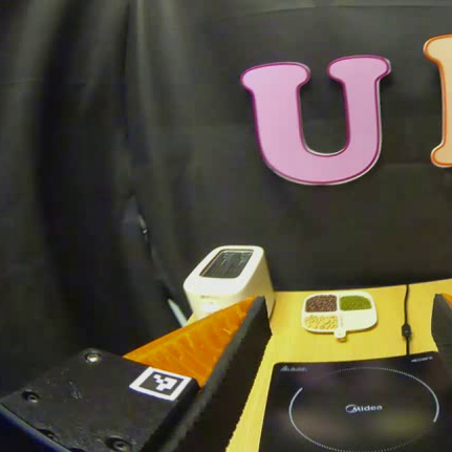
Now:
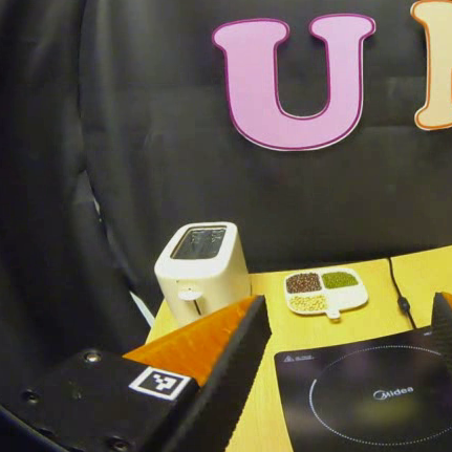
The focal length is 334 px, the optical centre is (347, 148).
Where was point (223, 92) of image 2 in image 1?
[253, 130]
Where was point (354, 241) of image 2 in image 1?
[377, 268]
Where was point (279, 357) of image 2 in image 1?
[278, 366]
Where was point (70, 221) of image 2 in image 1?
[117, 238]
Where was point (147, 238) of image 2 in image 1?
[184, 257]
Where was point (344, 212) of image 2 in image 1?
[366, 241]
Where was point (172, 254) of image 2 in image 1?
[202, 272]
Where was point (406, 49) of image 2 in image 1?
[423, 87]
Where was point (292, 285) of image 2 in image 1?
[310, 305]
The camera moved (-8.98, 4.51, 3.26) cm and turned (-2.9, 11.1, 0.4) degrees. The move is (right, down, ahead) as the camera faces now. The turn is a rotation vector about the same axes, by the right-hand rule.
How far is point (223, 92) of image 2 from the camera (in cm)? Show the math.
Same point in image 1: (253, 130)
Lens distortion: too large to triangulate
Depth ~ 58.8 cm
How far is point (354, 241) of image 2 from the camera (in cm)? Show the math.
Same point in image 1: (377, 268)
Lens distortion: too large to triangulate
Depth ~ 70.4 cm
